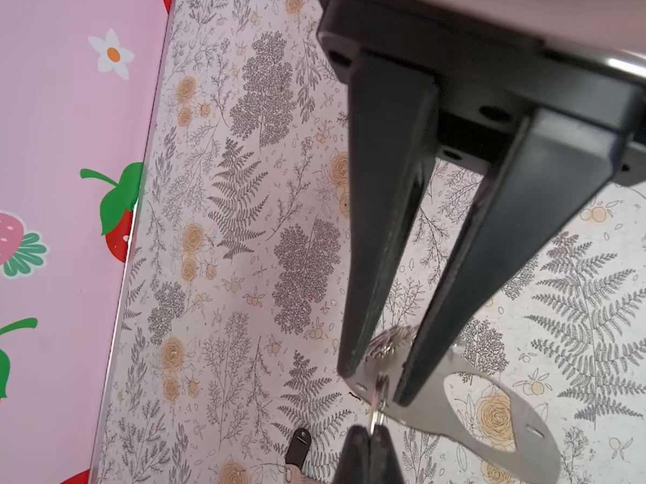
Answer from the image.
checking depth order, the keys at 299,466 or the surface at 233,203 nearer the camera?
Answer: The keys at 299,466.
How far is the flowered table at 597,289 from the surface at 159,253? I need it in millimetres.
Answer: 544 mm.
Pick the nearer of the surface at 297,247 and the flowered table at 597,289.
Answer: The flowered table at 597,289.
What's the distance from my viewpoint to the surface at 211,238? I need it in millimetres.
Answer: 516 mm.
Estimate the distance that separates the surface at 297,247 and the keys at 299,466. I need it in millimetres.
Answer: 227 mm.
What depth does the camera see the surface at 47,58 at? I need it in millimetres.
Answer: 519 mm.
